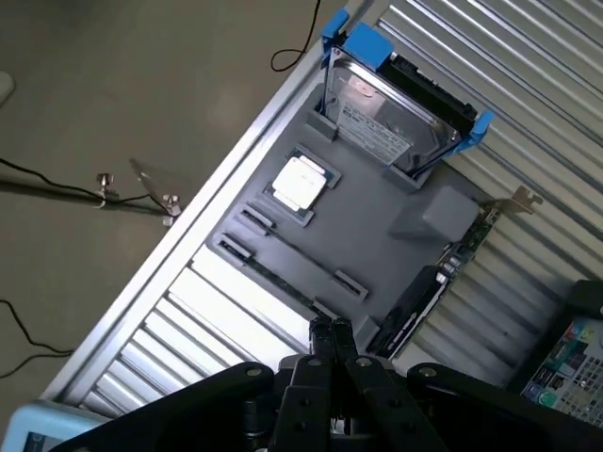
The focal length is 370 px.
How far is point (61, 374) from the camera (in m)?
0.37
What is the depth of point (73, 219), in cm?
125.2
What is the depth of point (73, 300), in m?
1.24
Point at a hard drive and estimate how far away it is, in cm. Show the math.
Pixel: (388, 110)
Edge pixels: (329, 68), (450, 149)
Size in the image = √((450 − 329)² + (149 − 68)²) = 146 px
Real size ≈ 9.8 cm
Distance = focal length × real size / size in the image = 370 × 9.8 / 146 = 24.8 cm
